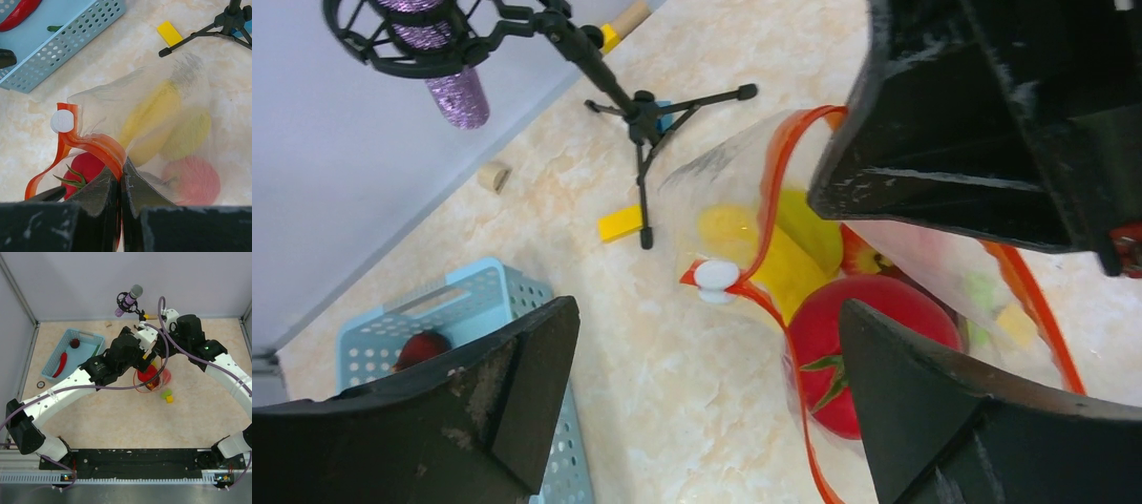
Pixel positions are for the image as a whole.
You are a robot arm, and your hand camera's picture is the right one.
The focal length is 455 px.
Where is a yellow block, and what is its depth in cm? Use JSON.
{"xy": [620, 223], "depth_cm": 46.9}
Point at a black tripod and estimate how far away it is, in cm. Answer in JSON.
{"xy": [642, 110], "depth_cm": 42.3}
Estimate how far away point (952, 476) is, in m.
0.079
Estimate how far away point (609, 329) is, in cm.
45.6
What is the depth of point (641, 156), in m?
0.440
